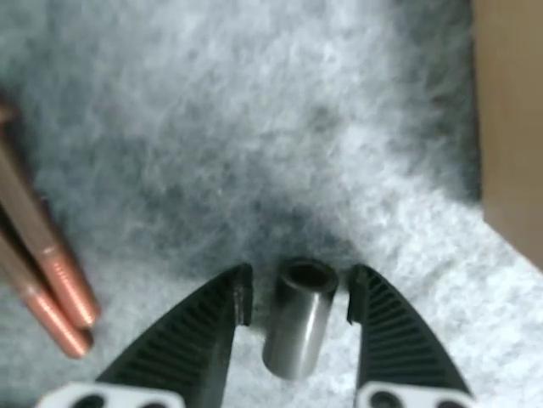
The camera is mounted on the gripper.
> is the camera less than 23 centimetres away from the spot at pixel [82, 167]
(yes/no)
yes
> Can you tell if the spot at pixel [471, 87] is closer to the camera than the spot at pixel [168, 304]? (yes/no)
yes
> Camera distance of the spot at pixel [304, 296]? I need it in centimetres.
approximately 10.1 centimetres
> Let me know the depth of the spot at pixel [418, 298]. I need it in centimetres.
approximately 12.1 centimetres
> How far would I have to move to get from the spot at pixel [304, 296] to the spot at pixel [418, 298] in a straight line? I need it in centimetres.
approximately 4.2 centimetres
